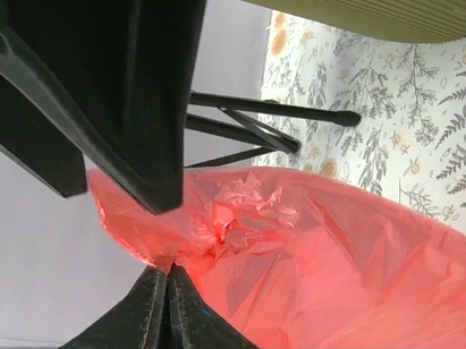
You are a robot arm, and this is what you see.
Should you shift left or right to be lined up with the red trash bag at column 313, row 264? I'd say right.
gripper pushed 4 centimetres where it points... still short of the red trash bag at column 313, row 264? no
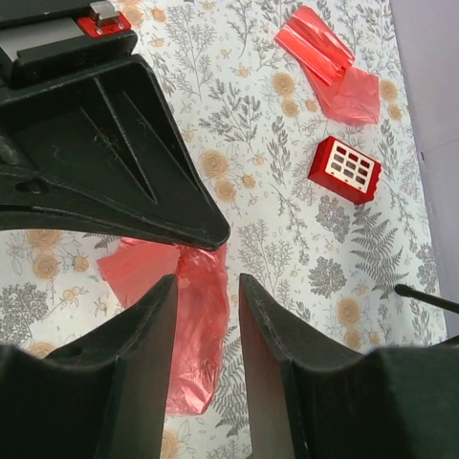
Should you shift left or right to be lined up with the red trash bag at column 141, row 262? I'd say left.
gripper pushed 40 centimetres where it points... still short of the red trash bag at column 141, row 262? no
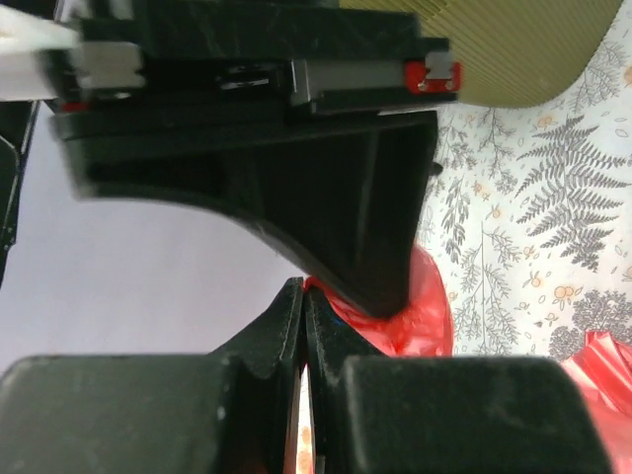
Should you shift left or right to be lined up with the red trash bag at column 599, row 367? I'd say right.
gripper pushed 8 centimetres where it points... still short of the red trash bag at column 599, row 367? no
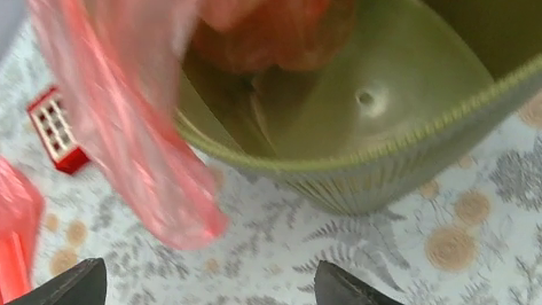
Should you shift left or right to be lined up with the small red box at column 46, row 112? I'd say left.
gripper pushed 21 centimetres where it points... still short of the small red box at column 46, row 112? yes
